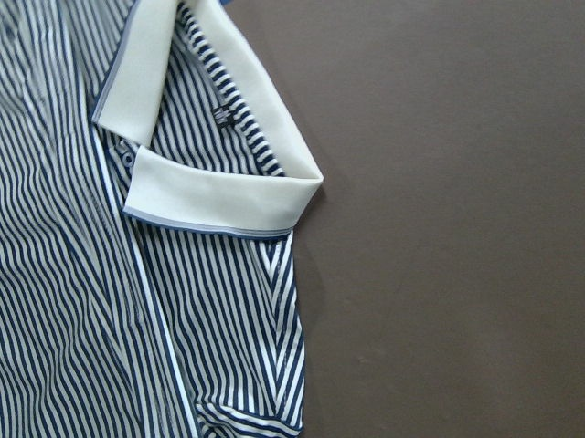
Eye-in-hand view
The camera sees pixel 178,256 at a depth of 28.0 cm.
Looking through the camera, pixel 265,176 is about 26.4 cm away.
For pixel 504,33 versus pixel 102,384, closer to the camera is pixel 504,33.
In camera coordinates, pixel 121,56 has a depth of 29.1 cm.
The actual distance between pixel 178,256 and pixel 265,176 is close to 8.0 cm.
The distance from the camera to pixel 347,280 is 25.6 cm.
The distance between the lens and pixel 477,400 is 23.6 cm.
